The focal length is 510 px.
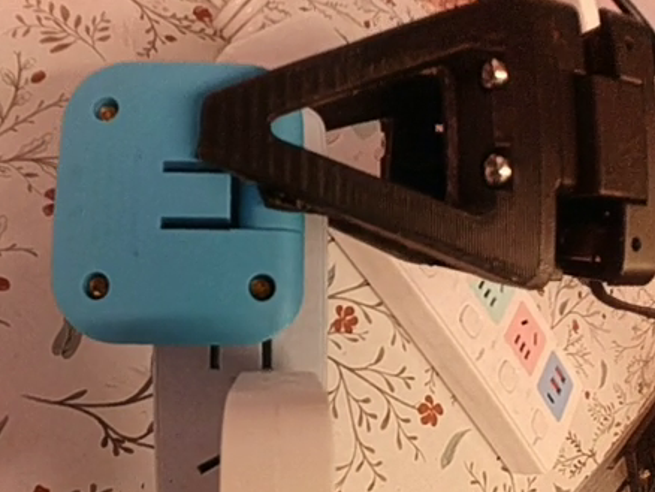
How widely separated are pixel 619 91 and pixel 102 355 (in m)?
0.191

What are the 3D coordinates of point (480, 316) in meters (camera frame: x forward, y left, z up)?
(0.268, -0.084, -0.037)

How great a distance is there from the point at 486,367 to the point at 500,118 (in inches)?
7.43

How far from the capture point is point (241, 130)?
10.4cm

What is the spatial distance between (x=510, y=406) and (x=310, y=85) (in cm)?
22.6

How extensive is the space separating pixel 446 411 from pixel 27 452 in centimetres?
21.6

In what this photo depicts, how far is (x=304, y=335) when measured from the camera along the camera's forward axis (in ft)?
0.404

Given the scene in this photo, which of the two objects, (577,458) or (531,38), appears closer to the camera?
(531,38)

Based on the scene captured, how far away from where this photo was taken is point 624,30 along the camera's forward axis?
0.096 m

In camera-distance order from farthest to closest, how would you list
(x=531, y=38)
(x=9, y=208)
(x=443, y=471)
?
(x=443, y=471)
(x=9, y=208)
(x=531, y=38)

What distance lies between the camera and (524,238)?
0.099 metres

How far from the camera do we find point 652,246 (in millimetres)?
98

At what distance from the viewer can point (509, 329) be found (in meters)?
0.280

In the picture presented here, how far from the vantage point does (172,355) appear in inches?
4.59

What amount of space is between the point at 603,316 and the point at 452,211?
39.5cm

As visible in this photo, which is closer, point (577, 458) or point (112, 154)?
point (112, 154)

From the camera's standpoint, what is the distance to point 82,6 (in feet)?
0.731

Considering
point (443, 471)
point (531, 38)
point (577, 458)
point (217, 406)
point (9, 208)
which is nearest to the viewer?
point (531, 38)

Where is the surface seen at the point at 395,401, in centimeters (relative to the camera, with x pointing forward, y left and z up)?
(25.6, -3.6, -8.0)

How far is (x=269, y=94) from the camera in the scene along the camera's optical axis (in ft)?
0.343

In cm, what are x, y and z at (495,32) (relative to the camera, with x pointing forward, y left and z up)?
(9.9, -3.6, 4.6)

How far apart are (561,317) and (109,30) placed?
36.7 cm

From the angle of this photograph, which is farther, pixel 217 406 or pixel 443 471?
pixel 443 471
